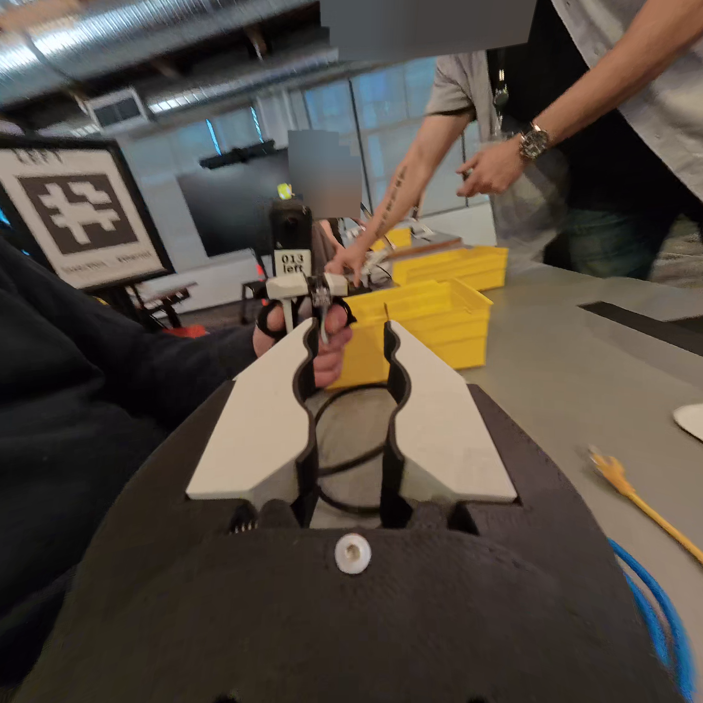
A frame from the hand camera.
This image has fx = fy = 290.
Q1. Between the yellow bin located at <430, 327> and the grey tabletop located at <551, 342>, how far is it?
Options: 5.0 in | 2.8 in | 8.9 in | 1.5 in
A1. 8.9 in

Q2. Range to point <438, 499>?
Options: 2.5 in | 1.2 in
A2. 2.5 in

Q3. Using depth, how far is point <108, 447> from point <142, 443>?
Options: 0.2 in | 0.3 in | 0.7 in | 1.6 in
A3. 1.6 in

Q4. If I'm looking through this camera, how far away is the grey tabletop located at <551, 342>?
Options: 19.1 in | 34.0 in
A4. 19.1 in

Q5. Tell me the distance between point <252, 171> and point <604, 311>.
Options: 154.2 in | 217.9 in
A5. 154.2 in

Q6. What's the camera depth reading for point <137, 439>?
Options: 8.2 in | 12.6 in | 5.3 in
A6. 12.6 in

